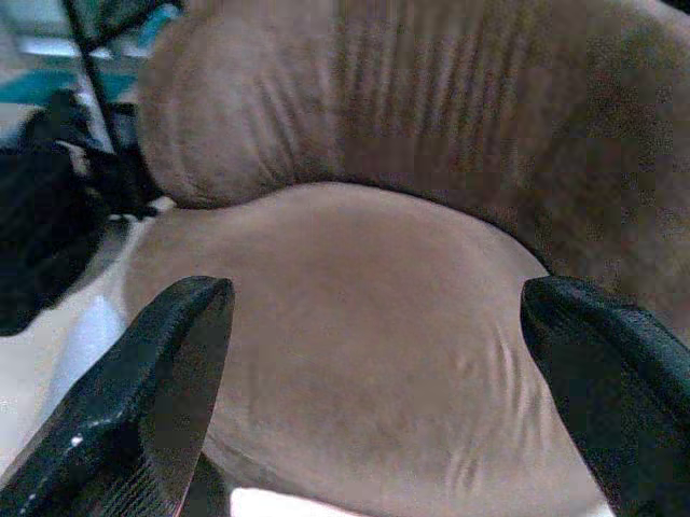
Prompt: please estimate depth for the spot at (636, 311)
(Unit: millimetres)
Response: 75 mm

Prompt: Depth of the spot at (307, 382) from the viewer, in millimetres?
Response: 498 mm

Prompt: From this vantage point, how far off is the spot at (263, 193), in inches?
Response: 30.8 in

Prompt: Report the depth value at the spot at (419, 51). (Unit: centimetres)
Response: 70.4 cm

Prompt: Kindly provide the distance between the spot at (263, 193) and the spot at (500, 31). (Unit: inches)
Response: 18.2 in

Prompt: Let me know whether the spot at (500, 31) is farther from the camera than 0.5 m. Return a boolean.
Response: true

